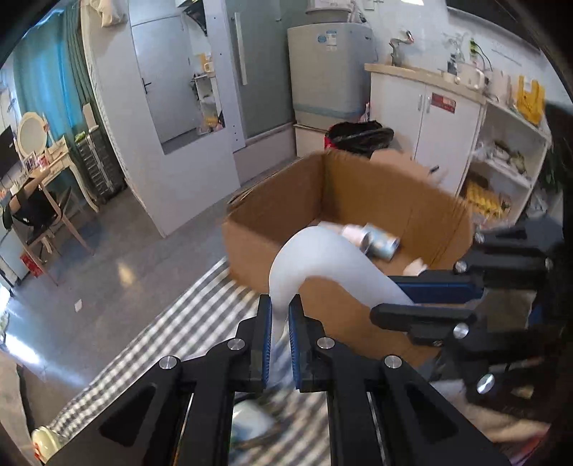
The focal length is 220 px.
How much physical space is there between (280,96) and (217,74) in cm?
52.1

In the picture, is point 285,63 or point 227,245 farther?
point 285,63

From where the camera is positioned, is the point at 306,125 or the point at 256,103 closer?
the point at 256,103

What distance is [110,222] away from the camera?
54.76 inches

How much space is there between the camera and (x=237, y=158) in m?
1.328

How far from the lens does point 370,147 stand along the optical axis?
1.022 m

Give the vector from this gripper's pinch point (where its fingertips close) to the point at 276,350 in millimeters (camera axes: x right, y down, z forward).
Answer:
(-2, 87, 106)

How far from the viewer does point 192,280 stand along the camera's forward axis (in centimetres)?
97.4

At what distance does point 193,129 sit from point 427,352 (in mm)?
1250

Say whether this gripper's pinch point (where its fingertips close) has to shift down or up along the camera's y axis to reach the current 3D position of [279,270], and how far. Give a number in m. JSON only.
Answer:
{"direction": "up", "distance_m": 0.024}

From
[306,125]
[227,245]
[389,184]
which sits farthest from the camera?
[306,125]

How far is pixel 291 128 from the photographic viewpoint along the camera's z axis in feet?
4.948

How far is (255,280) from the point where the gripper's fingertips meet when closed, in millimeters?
151

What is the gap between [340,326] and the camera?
209 mm

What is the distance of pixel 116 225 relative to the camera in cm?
135.4

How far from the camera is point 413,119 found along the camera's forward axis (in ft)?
3.066

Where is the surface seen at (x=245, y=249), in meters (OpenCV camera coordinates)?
(-0.038, 0.004, 0.251)

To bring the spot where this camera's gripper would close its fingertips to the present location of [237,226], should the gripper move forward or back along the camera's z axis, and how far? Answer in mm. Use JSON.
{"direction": "forward", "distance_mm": 111}

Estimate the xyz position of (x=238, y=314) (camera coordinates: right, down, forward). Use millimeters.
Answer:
(-52, 90, 275)

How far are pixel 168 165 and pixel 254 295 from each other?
99.4 centimetres

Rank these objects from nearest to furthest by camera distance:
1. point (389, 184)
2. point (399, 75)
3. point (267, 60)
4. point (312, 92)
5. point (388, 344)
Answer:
point (388, 344), point (389, 184), point (399, 75), point (267, 60), point (312, 92)

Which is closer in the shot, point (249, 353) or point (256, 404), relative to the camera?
point (249, 353)

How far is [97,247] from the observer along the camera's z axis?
1207mm

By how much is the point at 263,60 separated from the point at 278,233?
1314 millimetres

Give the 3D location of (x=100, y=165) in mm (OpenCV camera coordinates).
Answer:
(-1613, -731, 1409)

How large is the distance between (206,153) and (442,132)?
1.344 metres

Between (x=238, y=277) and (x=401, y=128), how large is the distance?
4.275 feet
